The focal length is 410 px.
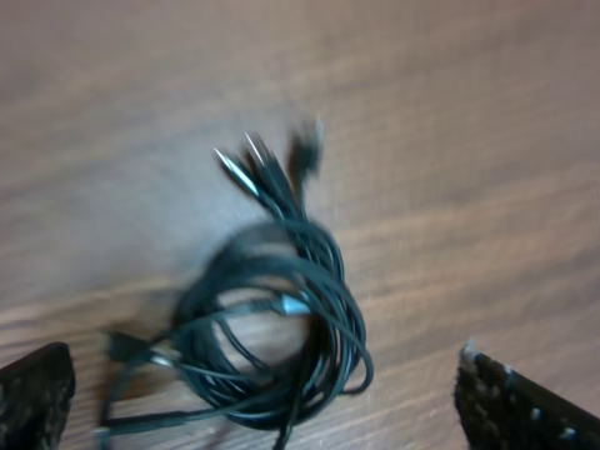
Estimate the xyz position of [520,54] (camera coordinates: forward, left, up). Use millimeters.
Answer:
(311, -163, 126)

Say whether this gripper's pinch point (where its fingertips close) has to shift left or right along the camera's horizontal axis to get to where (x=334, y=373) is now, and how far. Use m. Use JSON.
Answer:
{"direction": "right", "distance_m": 0.025}

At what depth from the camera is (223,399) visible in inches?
8.07

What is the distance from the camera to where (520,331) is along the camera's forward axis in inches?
10.77

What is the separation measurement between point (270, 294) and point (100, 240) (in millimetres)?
96

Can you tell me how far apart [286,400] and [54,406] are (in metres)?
0.144

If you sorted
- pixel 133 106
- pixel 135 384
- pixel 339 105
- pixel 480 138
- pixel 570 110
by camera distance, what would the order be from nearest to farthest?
pixel 135 384 → pixel 133 106 → pixel 339 105 → pixel 480 138 → pixel 570 110

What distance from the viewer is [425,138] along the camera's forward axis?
0.275 metres

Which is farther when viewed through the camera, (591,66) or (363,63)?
(591,66)

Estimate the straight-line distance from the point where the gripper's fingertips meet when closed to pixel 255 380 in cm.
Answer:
13.3

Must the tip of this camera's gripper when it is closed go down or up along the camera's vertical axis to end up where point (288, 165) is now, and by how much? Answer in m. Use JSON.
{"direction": "up", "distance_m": 0.069}

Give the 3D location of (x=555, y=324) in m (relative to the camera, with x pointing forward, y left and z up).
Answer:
(0.283, -0.171, -0.067)

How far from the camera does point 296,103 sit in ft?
0.825

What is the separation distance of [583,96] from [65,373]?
14.91 inches

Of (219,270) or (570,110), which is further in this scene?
(570,110)

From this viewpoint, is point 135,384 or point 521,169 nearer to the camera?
point 135,384

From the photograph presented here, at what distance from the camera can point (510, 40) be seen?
310 mm

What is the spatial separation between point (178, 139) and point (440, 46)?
0.195 m

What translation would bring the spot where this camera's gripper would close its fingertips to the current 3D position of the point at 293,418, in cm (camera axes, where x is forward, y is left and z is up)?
(11.1, -0.4, -6.4)

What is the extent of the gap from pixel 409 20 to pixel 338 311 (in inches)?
8.22

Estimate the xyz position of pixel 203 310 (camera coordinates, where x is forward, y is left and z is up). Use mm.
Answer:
(210, 51, -45)

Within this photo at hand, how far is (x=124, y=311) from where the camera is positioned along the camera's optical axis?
20.4cm

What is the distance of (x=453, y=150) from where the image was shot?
0.917 feet

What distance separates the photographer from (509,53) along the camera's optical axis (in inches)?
12.12

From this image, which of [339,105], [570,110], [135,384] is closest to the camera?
[135,384]

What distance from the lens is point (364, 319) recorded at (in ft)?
0.797

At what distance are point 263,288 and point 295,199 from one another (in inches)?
2.19
